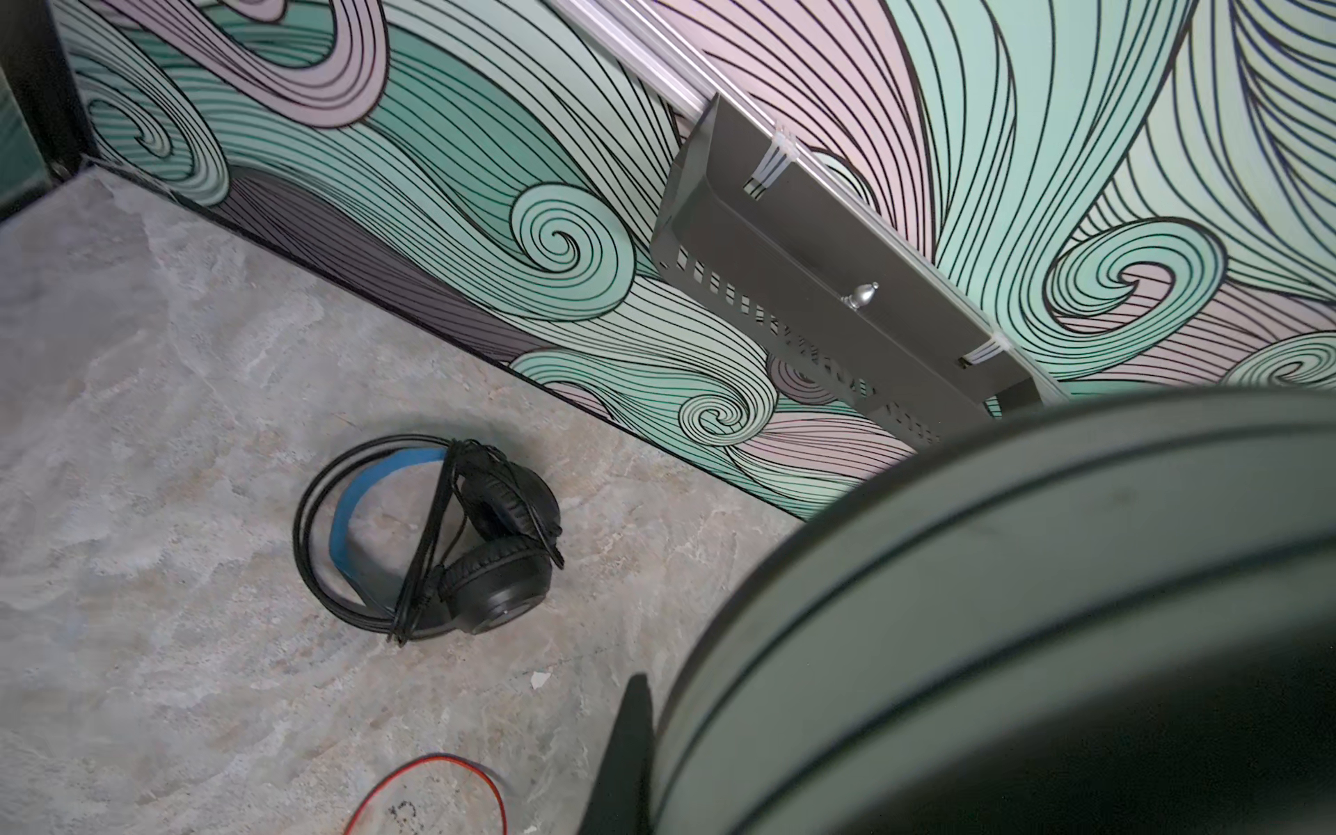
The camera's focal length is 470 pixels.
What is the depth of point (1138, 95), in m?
0.323
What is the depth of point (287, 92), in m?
0.410
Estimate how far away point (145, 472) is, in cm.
38.1
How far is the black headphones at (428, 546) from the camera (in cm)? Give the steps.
Actual size ≈ 18.2 cm
Edges: (414, 434), (440, 634)
Size in pixels = √((440 − 414)² + (634 − 434)²) = 202 px
Depth = focal length × actual size ÷ size in pixels = 470 × 18.2 ÷ 202 = 42.3 cm
